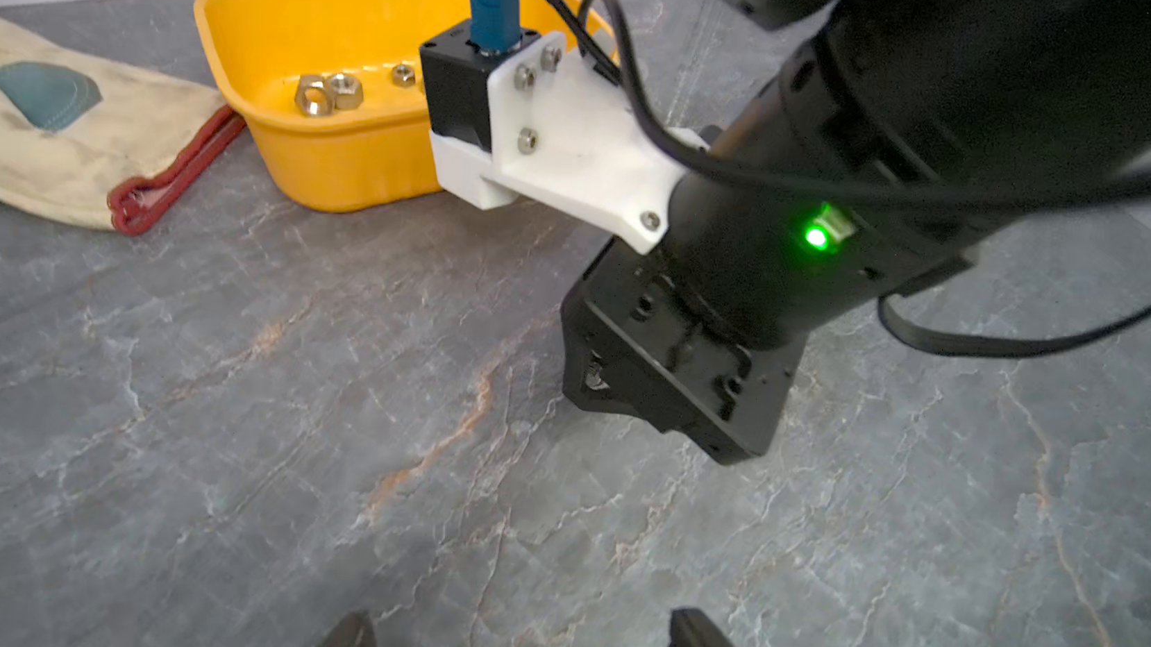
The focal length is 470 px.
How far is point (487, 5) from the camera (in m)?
0.15
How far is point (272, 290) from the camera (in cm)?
25.7
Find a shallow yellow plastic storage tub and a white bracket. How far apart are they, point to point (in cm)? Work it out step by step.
Shallow yellow plastic storage tub: at (286, 23), depth: about 32.0 cm
White bracket: at (596, 171), depth: about 15.0 cm
Difference across the image: about 24.5 cm
Depth difference = 32.0 - 15.0 = 17.0 cm
Total distance = sqrt(difference across the image^2 + depth difference^2) = sqrt(24.5^2 + 17.0^2) = 29.8 cm
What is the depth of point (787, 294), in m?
0.12
